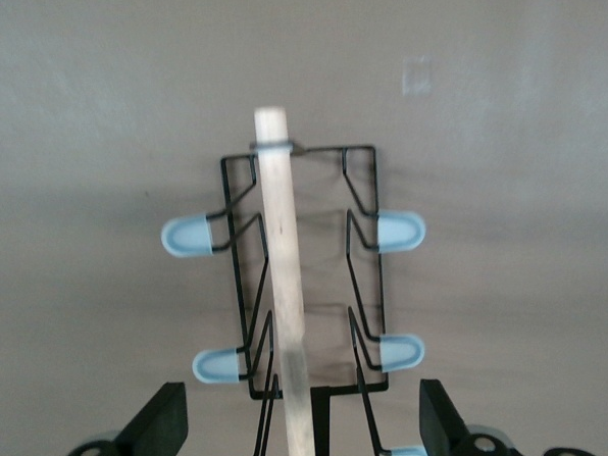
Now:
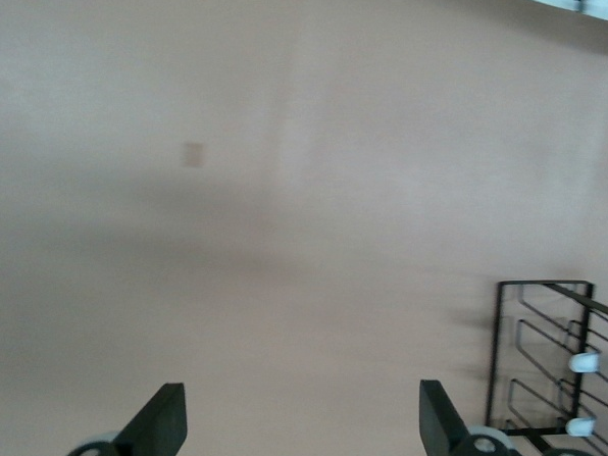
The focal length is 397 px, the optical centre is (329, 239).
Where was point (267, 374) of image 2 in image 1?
[539, 377]
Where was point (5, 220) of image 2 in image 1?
[169, 215]
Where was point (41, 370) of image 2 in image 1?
[237, 410]
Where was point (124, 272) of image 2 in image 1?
[335, 263]
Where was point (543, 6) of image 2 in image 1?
out of view
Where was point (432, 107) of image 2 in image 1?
out of view
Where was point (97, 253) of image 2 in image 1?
hidden
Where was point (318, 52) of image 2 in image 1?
out of view
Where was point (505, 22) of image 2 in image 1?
out of view
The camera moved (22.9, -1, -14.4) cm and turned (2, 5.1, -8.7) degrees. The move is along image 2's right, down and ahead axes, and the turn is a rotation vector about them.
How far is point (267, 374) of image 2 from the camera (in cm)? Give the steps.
Match in image 1: (539, 377)
Lens distortion: small
Without the rotation = (539, 377) rotated by (-2, -5.1, 8.7) degrees = (475, 414)
Parallax in x = 475 − 267 = 208 px
Pixels from centre = 475 − 329 = 146 px
Depth = (focal length × move right − pixels from centre × move ahead) / parallax = (397 × 22.9 − 146 × (-14.4)) / 208 = (9091.3 − (-2102.4)) / 208 = 11193.7 / 208 = 53.8 cm
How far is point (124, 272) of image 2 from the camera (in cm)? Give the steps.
Match in image 1: (335, 263)
Lens distortion: small
Without the rotation = (335, 263) rotated by (-2, -5.1, 8.7) degrees = (295, 275)
Parallax in x = 295 − 124 = 171 px
Pixels from centre = 295 − 329 = -34 px
Depth = (focal length × move right − pixels from centre × move ahead) / parallax = (397 × 22.9 − (-34) × (-14.4)) / 171 = (9091.3 − 489.6) / 171 = 8601.7 / 171 = 50.3 cm
